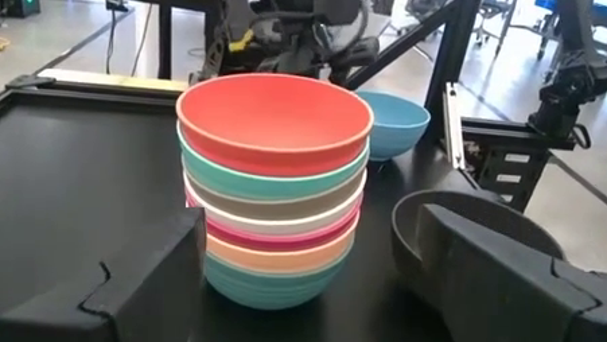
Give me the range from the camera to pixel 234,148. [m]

0.277 metres

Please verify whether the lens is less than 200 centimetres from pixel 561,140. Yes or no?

yes

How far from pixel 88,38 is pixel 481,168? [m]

4.193 metres

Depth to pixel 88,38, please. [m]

4.021 metres

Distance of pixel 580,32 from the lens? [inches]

29.8 inches

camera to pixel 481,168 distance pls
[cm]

84.1 centimetres

